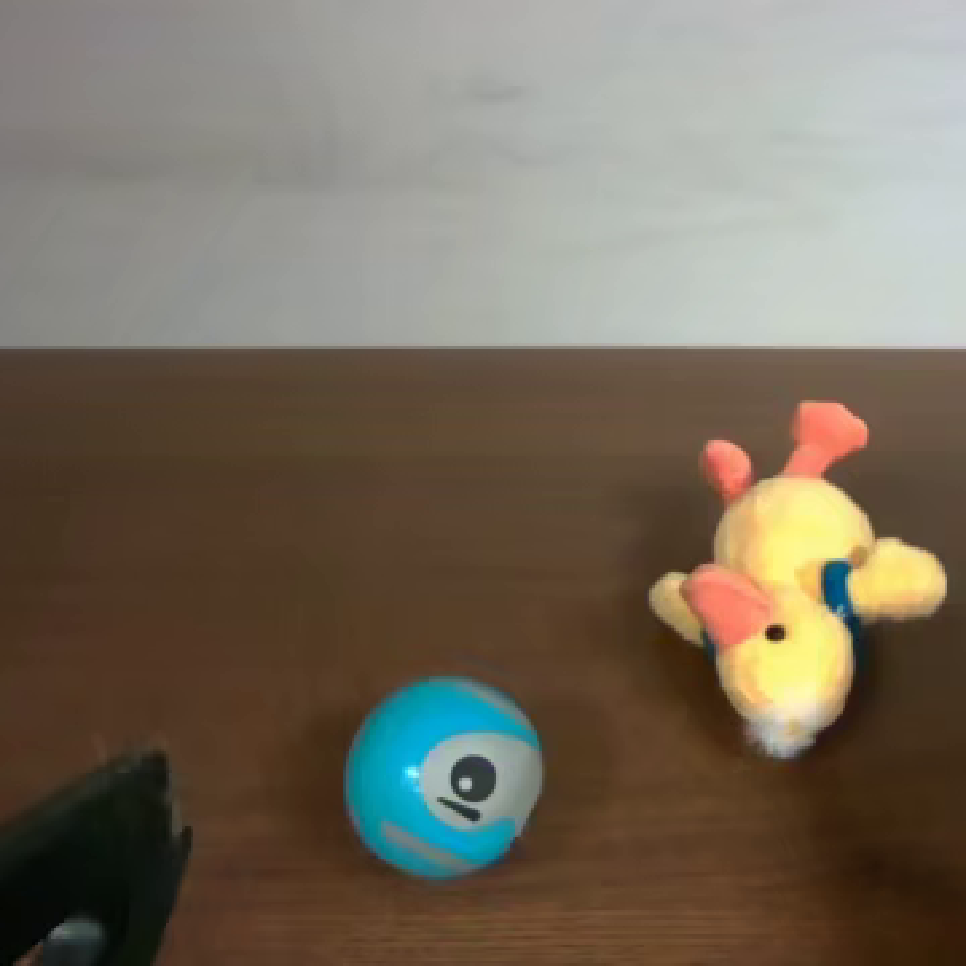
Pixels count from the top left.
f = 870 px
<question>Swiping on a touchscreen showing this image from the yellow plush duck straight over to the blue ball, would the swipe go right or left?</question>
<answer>left</answer>
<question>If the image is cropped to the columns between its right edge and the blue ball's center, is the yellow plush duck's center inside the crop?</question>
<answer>yes</answer>
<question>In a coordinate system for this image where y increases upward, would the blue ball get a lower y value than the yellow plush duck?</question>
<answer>yes</answer>
